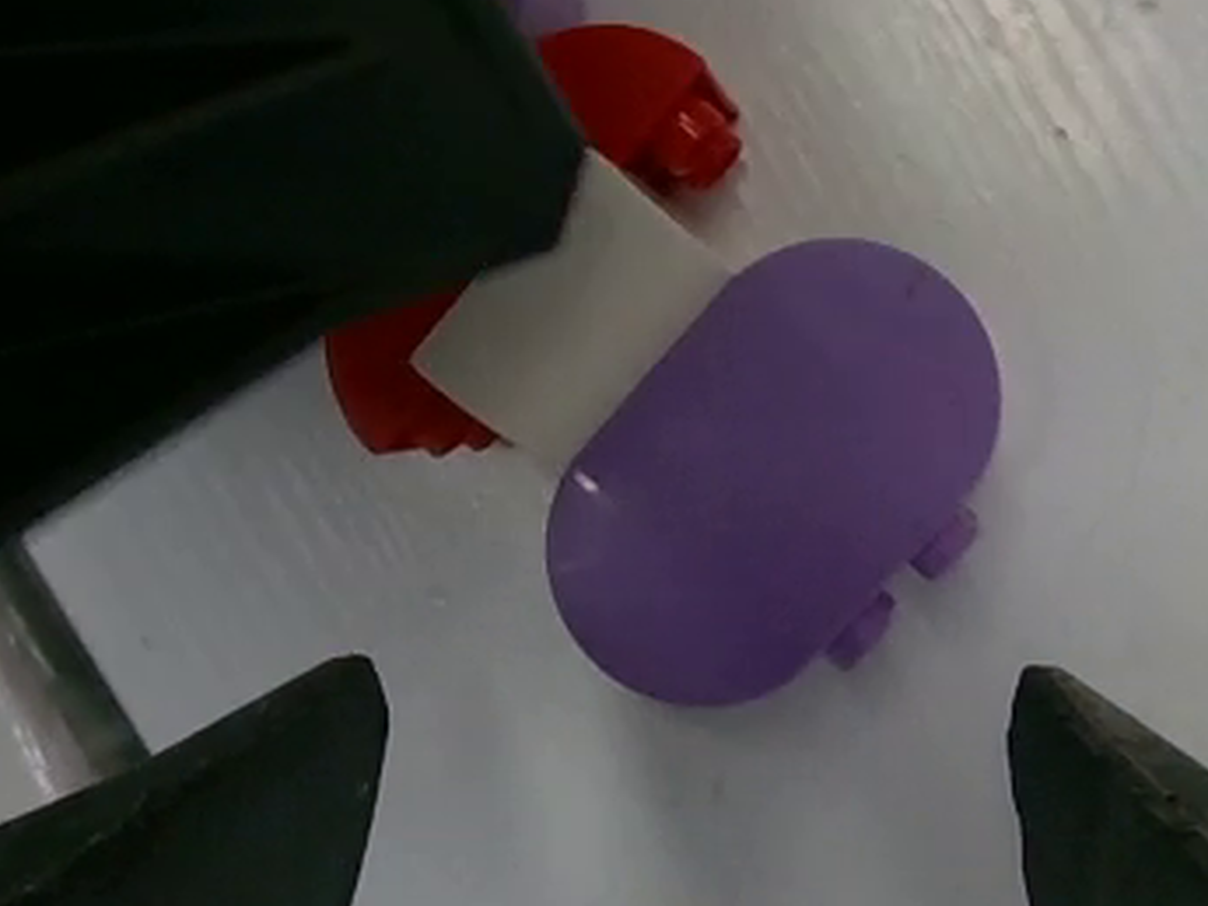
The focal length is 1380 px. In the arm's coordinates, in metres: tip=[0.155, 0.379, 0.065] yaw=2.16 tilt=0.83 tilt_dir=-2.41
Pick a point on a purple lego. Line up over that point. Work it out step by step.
Purple lego: pixel (800, 453)
Spot straight below the gripper: (722, 664)
Error right in the image ≈ 0.009 m
Error up in the image ≈ 0.026 m
Image right, in the arm's axes = (cos(yaw), sin(yaw)) = (cos(2.16), sin(2.16)) = (-0.556, 0.831)
Image up, in the arm's axes = (-sin(yaw), cos(yaw)) = (-0.831, -0.556)
Move = error right × image right + error up × image up = 0.009 × (-0.556, 0.831) + 0.026 × (-0.831, -0.556) = (-0.027, -0.007) m
New position = tip + move = (0.155, 0.379) + (-0.027, -0.007) = (0.128, 0.372) m
Distance to move = √((-0.027)² + (-0.007)²) = 0.028 m
Lined up to begin with (within 0.02 m)? 0.028 ≥ 0.02, so no
